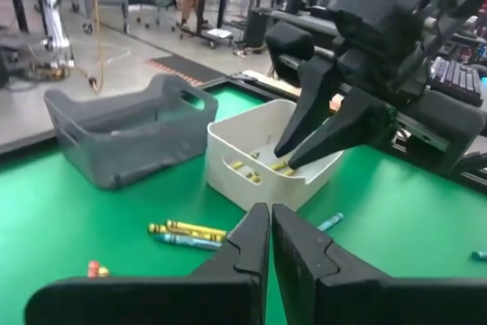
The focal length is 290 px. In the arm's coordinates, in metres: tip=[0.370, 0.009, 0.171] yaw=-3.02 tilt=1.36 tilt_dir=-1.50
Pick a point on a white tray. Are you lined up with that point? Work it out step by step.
White tray: at (223, 148)
Spot straight below the gripper: below the image
Offset right in the image: about -0.013 m
Offset up in the image: about 0.216 m
Image right, in the arm's axes = (cos(yaw), sin(yaw)) = (cos(-3.02), sin(-3.02)) = (-0.993, -0.121)
Image up, in the arm's axes = (-sin(yaw), cos(yaw)) = (0.121, -0.993)
Move = offset right * image right + offset up * image up = -0.013 * (-0.993, -0.121) + 0.216 * (0.121, -0.993) = (0.039, -0.213) m
New position = tip + move = (0.370, 0.009) + (0.039, -0.213) = (0.409, -0.204) m
Length of the move = sqrt(0.039^2 + (-0.213)^2) = 0.217 m
Lined up (within 0.02 m)? 0.217 >= 0.02, so no
